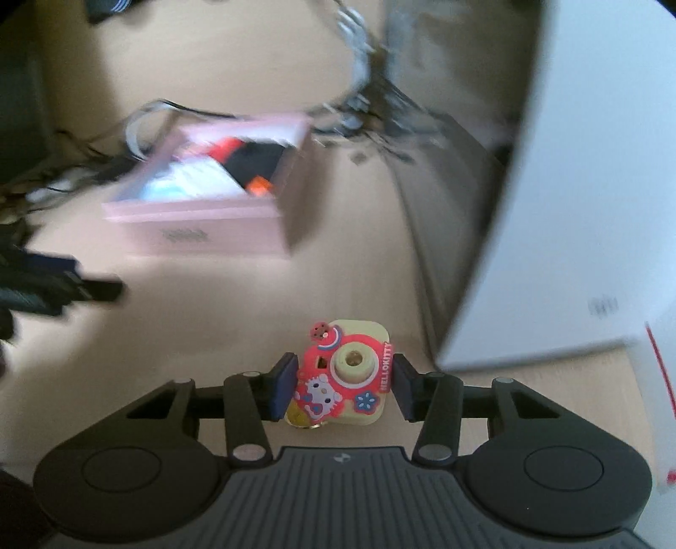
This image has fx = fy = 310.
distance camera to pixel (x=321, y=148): 43.0 cm.
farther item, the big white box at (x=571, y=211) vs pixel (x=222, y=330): Pixel (x=222, y=330).
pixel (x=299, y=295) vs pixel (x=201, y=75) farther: Pixel (x=201, y=75).
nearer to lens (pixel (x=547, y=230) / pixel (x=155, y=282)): Pixel (x=547, y=230).
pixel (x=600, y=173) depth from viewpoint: 8.9 cm.
